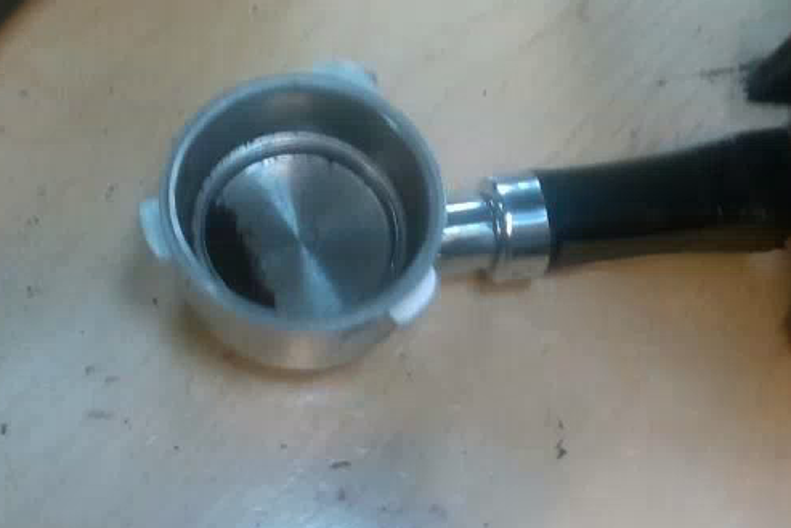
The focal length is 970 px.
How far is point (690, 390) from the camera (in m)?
0.255
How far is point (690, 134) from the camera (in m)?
0.277
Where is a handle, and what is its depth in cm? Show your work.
Position in the image: (737, 193)
Edges: (669, 154), (684, 249)
Span in the image = sqrt((684 - 669)^2 + (249 - 154)^2) = 96 px
Real span ≈ 2.4 cm
Depth = focal length * real span / span in the image = 970 * 2.4 / 96 = 24.2 cm
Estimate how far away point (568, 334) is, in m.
0.252
